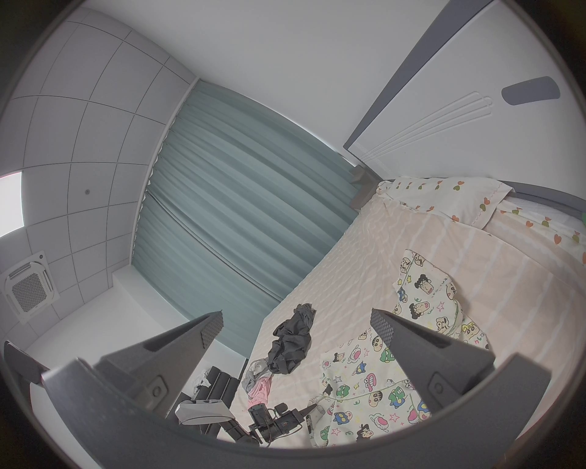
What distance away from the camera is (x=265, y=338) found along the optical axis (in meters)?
1.315

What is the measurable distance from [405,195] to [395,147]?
0.768 feet

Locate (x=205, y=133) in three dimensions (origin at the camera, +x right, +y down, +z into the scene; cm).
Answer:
(-102.0, -118.7, 150.5)

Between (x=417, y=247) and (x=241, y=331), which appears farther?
(x=241, y=331)

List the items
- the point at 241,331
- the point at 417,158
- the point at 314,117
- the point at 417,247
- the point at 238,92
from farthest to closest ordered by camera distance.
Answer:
1. the point at 241,331
2. the point at 238,92
3. the point at 314,117
4. the point at 417,158
5. the point at 417,247

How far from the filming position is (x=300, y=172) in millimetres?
1532

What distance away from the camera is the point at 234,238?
1765mm

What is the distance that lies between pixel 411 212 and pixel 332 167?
46.94 inches

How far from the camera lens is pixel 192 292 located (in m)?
2.074

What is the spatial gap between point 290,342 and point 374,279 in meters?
0.540

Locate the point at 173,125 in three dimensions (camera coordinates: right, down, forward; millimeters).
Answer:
(-1579, -1448, 1506)

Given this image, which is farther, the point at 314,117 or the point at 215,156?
the point at 215,156

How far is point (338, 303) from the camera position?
29.66 inches

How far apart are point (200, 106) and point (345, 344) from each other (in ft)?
8.344

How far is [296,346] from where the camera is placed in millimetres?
692

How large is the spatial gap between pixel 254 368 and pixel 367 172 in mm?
1657

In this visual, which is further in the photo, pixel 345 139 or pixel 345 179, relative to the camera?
pixel 345 179

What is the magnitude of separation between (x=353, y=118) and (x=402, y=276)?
2.555 feet

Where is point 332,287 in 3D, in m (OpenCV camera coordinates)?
(0.245, 0.325, 0.926)

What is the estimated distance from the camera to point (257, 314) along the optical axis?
2.020 m

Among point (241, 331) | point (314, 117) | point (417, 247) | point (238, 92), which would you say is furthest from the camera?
point (241, 331)

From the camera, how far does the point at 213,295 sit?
2.028m

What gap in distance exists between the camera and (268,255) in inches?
69.46
